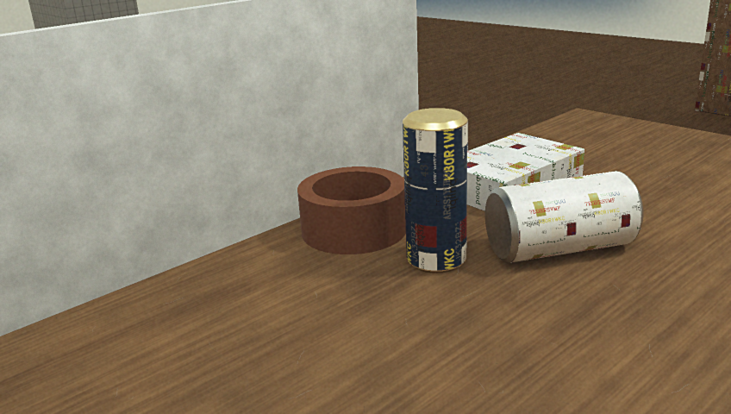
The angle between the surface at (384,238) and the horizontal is 90°.
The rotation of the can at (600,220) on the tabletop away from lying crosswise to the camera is 13°.
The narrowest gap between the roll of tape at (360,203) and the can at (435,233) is 25 millimetres.
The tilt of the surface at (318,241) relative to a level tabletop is 90°.
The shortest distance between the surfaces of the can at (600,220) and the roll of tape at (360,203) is 78 millimetres.
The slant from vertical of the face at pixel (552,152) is 90°.
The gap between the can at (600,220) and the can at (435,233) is 25 millimetres.
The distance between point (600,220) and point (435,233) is 140 millimetres.
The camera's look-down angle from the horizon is 23°.
